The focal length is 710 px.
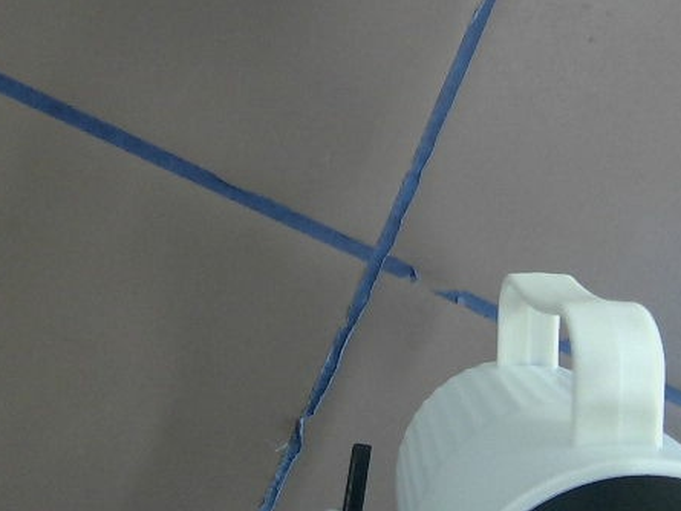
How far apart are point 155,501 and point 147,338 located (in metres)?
0.10

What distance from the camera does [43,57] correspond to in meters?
0.40

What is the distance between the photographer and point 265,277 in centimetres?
42.7

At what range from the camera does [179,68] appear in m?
0.42

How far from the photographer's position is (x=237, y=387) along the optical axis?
426 mm

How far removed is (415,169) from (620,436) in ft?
0.98

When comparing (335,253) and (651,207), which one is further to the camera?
(651,207)

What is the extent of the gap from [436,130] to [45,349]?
26.3 centimetres

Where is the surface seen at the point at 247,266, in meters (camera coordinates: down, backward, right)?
(0.007, -0.425, -0.055)

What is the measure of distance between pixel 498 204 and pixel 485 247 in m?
0.03

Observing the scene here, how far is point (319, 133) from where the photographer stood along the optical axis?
1.411 ft

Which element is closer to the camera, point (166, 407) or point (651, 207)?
point (166, 407)

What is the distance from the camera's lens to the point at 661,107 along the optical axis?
1.532 ft

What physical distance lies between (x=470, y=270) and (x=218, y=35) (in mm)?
209

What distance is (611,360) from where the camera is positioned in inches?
6.31

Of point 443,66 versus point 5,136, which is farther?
point 443,66

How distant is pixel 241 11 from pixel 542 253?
9.43 inches

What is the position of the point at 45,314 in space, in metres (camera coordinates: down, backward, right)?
(0.033, -0.408, -0.165)

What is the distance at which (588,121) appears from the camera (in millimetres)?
459

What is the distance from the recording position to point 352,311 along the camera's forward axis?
17.19 inches

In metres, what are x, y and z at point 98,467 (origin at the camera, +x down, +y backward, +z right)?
(0.121, -0.415, -0.138)
